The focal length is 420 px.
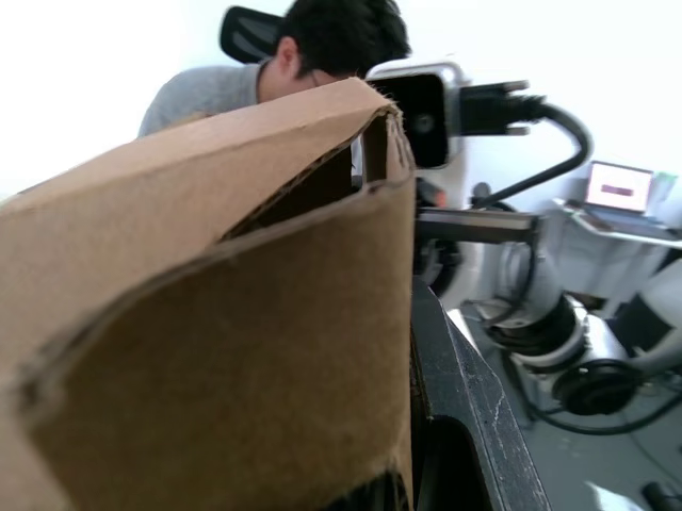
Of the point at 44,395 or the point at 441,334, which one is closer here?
the point at 44,395

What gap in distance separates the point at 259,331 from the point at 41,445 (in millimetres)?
28

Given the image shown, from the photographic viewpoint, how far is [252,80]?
85.0 centimetres

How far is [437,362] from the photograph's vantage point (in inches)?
2.65

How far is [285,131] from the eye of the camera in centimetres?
6.3

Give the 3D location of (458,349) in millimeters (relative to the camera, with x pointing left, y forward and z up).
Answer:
(-19, 70, -16)

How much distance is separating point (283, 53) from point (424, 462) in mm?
863

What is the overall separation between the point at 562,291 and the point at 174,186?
0.986 feet

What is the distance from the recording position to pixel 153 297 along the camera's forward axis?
0.050 m

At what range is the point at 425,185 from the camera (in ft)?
0.604

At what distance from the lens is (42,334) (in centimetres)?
5.1

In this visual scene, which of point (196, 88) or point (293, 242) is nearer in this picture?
point (293, 242)

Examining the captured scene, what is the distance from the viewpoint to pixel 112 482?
0.051 metres

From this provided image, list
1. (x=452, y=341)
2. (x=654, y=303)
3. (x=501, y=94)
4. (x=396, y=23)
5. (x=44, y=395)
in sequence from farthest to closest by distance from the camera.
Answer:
(x=396, y=23) > (x=654, y=303) > (x=501, y=94) > (x=452, y=341) > (x=44, y=395)

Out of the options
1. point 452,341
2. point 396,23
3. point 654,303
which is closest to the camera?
point 452,341

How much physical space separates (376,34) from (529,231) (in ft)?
2.490

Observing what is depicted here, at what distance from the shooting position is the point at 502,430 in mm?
60

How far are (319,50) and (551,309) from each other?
671 mm

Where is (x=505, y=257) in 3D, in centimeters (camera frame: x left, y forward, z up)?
(-10.4, 26.8, -0.3)

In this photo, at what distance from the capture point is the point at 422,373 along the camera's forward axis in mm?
66

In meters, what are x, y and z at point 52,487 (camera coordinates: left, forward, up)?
(0.035, 0.050, -0.028)

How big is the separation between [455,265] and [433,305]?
5.37 inches
